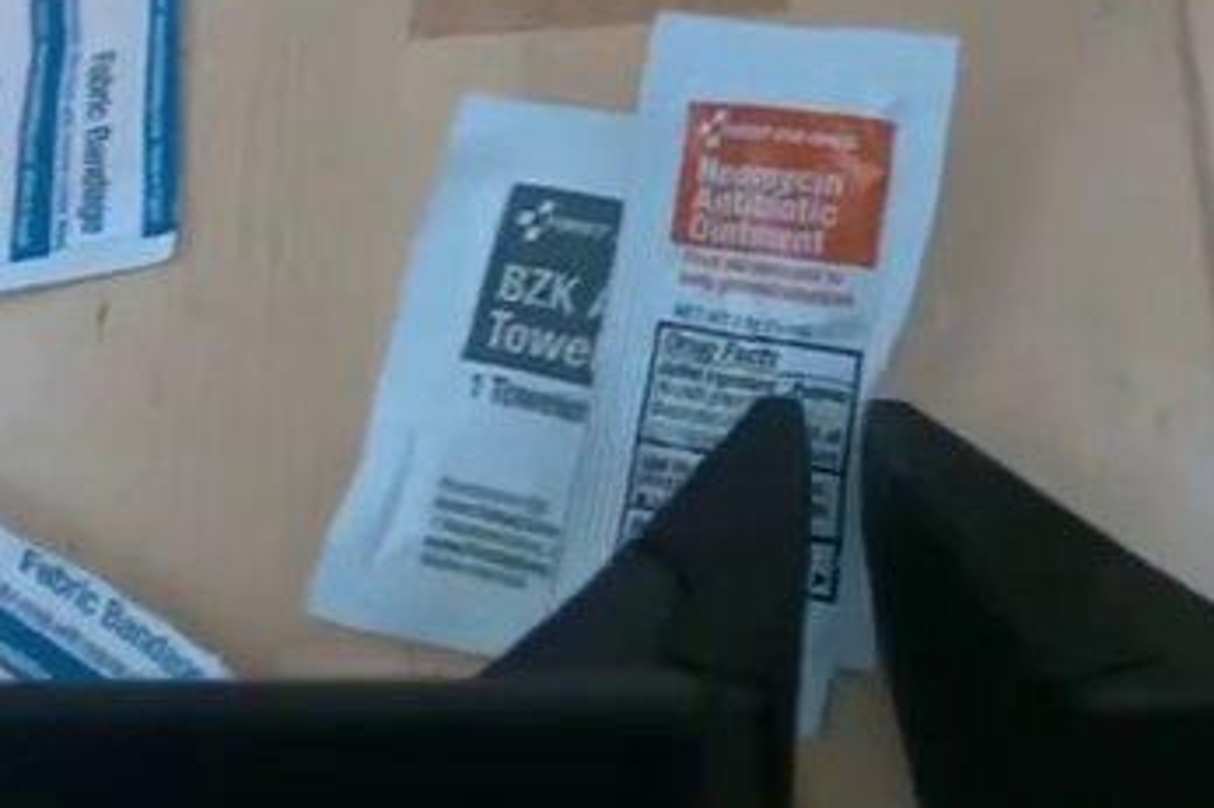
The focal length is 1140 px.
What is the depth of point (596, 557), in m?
0.10
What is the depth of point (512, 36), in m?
0.12
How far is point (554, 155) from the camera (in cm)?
11.1
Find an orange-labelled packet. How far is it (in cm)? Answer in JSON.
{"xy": [771, 320], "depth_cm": 10.2}
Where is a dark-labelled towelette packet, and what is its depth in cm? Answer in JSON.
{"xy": [491, 404], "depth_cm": 10.3}
